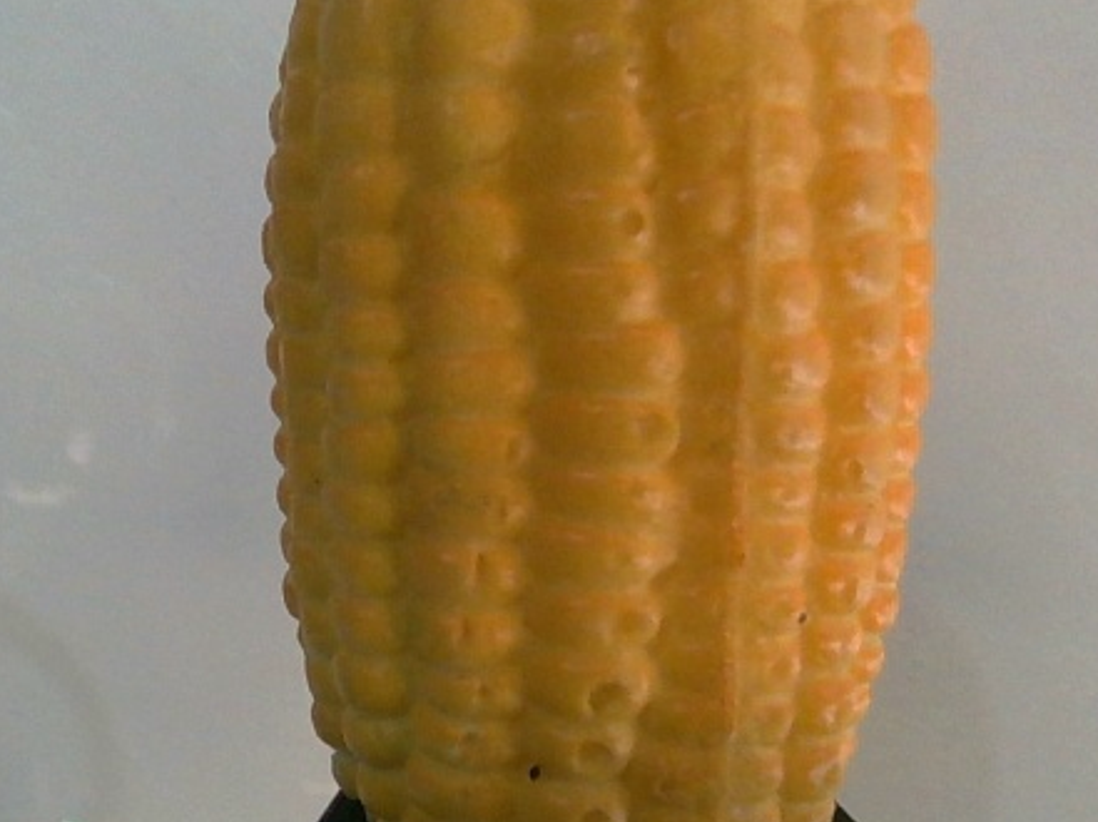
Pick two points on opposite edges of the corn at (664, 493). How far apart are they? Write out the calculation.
Actual size: about 4.5 cm
Opposite edges: (280, 493), (912, 493)
Apparent size = 912 - 280 = 632 px
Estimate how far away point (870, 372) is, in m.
0.06
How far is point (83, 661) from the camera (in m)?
0.22
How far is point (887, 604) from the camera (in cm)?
6.9
